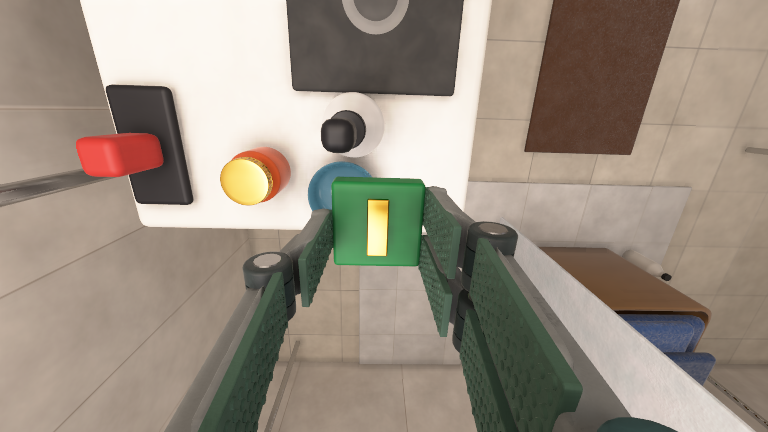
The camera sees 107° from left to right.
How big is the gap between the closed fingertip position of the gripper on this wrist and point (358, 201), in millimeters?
30

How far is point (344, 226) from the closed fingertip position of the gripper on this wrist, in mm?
28

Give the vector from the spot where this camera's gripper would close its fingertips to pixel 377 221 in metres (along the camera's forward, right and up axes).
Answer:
(0.011, 0.000, 0.013)

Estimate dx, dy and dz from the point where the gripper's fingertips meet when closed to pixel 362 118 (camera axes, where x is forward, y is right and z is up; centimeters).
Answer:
(8.0, -1.5, 10.2)

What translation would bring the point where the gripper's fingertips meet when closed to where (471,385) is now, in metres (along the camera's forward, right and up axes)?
(-0.063, 0.038, -0.049)

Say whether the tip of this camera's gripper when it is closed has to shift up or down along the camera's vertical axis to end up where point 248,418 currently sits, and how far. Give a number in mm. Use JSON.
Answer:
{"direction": "down", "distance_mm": 39}

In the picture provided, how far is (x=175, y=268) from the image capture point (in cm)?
91.4

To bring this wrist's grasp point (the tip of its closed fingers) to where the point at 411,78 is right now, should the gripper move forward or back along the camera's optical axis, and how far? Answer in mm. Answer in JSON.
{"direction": "forward", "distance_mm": 244}

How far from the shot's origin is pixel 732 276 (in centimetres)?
158.5

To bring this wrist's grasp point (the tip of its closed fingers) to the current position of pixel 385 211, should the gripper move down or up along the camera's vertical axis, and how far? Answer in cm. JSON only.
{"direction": "up", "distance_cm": 1.9}

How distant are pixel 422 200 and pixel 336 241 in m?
0.063

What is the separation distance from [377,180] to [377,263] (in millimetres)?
57

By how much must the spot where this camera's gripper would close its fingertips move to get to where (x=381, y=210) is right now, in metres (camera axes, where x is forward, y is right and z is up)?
(0.008, 0.002, 0.020)

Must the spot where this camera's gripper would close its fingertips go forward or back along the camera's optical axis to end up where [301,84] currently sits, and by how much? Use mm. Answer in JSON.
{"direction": "forward", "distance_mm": 244}

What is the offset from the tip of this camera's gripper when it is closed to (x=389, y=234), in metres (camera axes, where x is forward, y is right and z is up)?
(0.017, 0.007, 0.004)

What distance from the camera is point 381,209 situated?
0.183 metres

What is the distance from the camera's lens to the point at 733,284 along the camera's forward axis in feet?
5.261

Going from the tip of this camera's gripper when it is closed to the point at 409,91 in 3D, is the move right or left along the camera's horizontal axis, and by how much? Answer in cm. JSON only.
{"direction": "right", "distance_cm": 4.1}

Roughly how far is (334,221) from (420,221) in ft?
0.184

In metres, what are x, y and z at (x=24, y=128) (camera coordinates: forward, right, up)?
(0.514, -0.639, 0.155)
